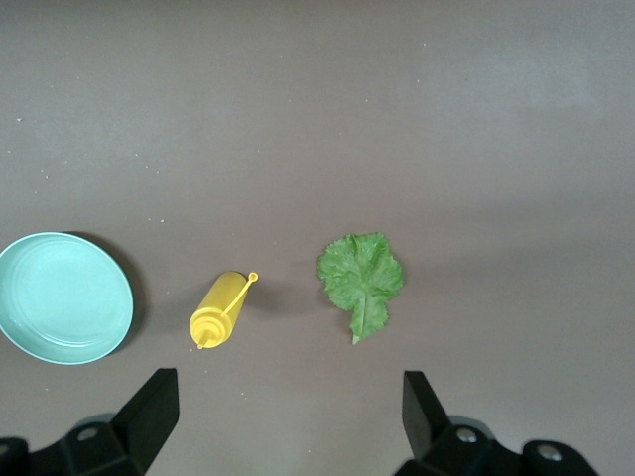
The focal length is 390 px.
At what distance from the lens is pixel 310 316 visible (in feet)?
1.903

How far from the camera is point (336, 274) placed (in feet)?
1.827

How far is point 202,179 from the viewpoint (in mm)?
532

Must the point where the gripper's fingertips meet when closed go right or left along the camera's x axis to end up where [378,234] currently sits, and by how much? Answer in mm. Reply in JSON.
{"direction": "right", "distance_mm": 95}

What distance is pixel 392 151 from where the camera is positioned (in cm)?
53.0

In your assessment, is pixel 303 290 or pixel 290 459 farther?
pixel 290 459

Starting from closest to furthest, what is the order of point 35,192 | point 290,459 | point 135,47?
1. point 135,47
2. point 35,192
3. point 290,459

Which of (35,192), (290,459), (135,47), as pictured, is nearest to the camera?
(135,47)

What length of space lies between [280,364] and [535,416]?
43.0cm

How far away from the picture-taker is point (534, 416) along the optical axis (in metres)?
0.629

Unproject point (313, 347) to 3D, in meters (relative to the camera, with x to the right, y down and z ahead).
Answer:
(-0.011, 0.166, 0.591)

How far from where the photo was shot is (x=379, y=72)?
50.8 cm

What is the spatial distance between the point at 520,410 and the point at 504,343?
0.417ft

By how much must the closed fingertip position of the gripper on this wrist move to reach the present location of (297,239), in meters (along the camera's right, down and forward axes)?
(-0.022, -0.060, 0.390)

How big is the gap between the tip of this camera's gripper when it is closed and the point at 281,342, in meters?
0.438

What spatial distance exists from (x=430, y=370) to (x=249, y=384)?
0.286 meters

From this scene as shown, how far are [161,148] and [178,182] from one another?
0.167 ft

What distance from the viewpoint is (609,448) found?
64.6 cm

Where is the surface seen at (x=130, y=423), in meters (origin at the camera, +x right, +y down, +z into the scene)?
(-0.056, 0.055, 0.113)

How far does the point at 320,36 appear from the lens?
0.496 metres

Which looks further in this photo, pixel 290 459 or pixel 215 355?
pixel 290 459

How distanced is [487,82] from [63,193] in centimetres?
60.2

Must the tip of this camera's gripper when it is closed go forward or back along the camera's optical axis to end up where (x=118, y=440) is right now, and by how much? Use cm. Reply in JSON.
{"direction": "back", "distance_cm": 5.4}

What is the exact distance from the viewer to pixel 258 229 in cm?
54.9

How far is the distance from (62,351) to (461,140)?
65.7cm

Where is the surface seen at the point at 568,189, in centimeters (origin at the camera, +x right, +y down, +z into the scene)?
(35.8, -7.2, 54.9)
